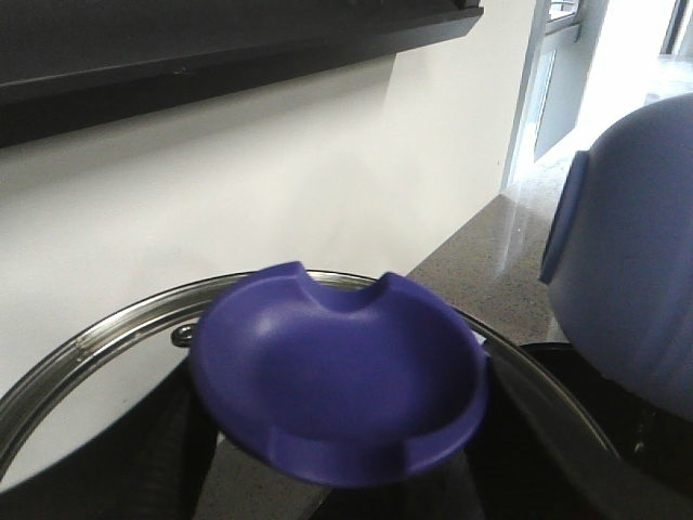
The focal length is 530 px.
Camera-to-pixel (x=508, y=68) range (millimetres)? Roughly is fine. Pixel (x=508, y=68) sits about 752mm away.
Range to pixel (x=271, y=170) (millimetres)? Roughly is fine. Roughly 397mm.
Which one is closer up, pixel (x=450, y=347) or pixel (x=350, y=46)? Closer: pixel (x=450, y=347)
How far is pixel (x=68, y=119) from where the picture was taken (millimetres)? Roughly is fine. It's about 194mm away.
Pixel (x=12, y=216) farther than pixel (x=36, y=134) by (millimetres)? Roughly is fine. Around 63mm, I think.
Tell me the distance between pixel (x=450, y=347) and pixel (x=350, y=46). [millimetres] Roughly is fine. Best guess: 247mm.
